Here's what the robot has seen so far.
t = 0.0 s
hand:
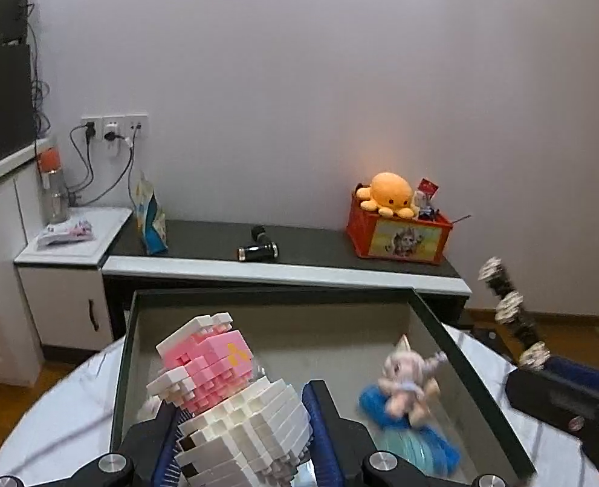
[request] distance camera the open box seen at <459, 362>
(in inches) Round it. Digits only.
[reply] 12
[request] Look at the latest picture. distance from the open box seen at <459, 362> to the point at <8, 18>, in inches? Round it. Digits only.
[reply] 53
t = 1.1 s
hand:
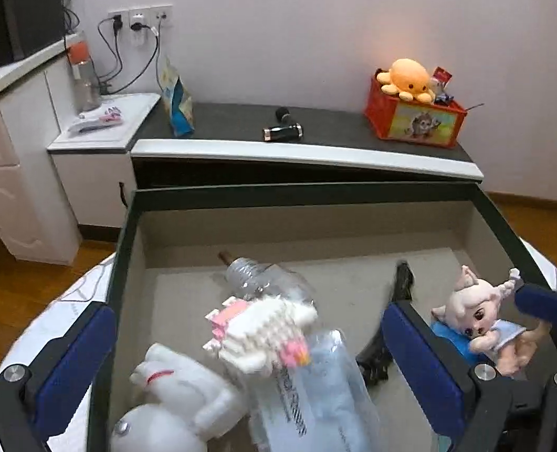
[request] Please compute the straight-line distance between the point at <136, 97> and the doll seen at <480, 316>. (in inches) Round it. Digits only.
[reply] 48
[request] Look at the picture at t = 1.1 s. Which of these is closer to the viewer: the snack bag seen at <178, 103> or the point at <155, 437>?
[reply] point at <155, 437>
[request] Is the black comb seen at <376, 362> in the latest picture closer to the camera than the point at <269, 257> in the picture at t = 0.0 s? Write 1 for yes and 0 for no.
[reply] 1
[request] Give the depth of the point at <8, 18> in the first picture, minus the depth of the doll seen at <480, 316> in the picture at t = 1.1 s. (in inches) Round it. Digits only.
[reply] 22
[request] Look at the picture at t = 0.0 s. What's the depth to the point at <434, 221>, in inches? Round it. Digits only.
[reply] 50
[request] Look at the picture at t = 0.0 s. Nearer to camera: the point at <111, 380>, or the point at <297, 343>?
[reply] point at <111, 380>
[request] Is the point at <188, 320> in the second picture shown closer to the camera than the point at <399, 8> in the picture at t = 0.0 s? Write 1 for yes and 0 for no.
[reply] 1
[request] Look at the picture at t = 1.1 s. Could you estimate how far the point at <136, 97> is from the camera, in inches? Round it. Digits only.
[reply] 41
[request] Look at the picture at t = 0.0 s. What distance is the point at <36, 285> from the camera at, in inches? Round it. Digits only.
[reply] 37
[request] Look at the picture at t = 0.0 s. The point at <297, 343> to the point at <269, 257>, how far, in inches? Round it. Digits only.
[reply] 30
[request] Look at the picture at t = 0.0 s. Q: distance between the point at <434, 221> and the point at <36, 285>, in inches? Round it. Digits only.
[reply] 53
